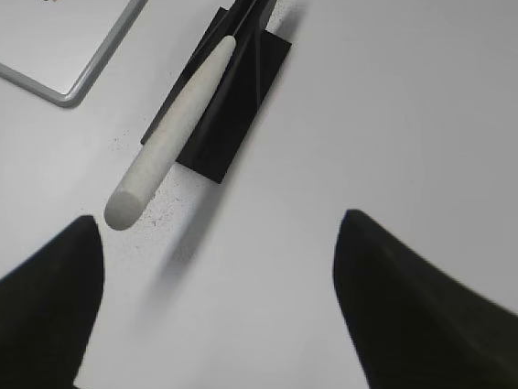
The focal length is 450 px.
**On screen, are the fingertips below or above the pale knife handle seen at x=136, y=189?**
below

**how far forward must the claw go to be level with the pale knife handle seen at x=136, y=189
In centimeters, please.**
9.9

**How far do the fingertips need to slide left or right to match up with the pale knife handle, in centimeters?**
left: 4.1

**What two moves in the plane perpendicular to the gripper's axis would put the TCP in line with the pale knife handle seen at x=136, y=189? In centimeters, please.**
left: 4.1, down: 3.5

